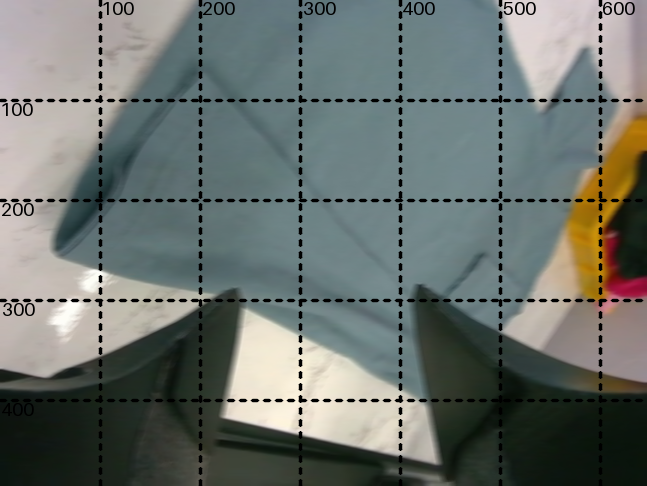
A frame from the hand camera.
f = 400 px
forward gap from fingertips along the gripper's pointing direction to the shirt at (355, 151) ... 203 millimeters.
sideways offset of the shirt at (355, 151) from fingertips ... Right: 25 millimeters.
